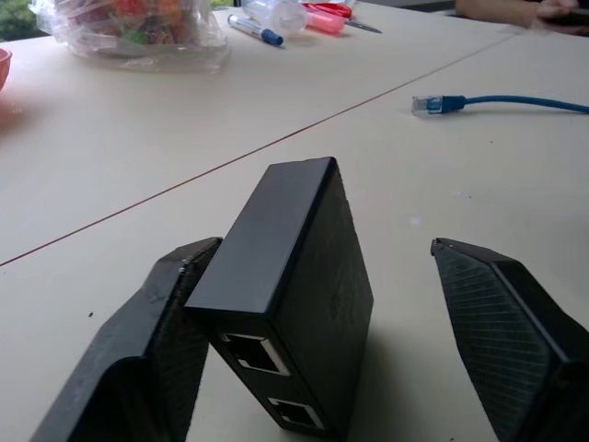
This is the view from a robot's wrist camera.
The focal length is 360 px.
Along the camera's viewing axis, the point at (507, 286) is 6.8 centimetres out.
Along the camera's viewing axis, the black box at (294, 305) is 7.4 centimetres out.
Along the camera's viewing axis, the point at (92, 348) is 6.1 centimetres out.
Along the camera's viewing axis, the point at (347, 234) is 10.6 centimetres out.
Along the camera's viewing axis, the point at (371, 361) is 11.8 centimetres out.
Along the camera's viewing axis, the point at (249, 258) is 7.7 centimetres out.
